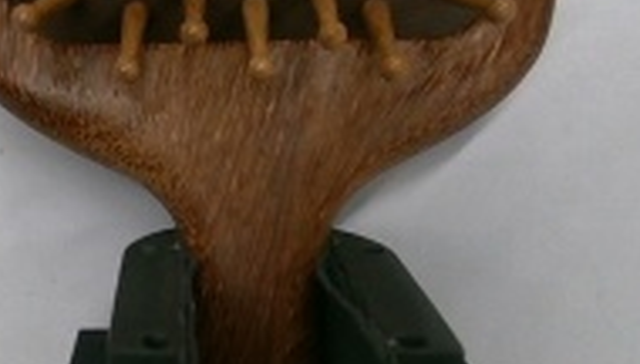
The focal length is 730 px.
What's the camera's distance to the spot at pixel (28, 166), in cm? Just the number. 10.6
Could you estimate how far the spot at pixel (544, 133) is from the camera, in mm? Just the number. 118
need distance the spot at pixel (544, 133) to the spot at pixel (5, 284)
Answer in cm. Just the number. 8.4
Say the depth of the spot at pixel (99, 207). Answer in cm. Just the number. 10.6
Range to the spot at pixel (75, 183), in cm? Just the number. 10.6
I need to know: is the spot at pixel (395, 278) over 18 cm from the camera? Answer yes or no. no
